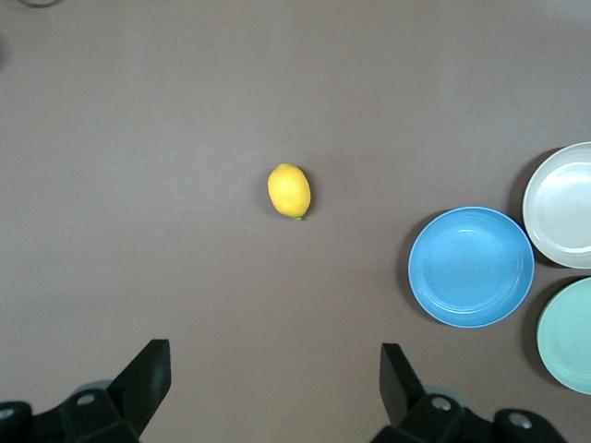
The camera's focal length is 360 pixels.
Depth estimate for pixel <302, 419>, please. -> Somewhere near 63.0 cm.
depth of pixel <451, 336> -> That's 59.7 cm.
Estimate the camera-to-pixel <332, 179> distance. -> Estimated at 59.4 cm.
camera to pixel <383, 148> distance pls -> Maybe 58.4 cm.
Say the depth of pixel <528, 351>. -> It's about 58.8 cm away.
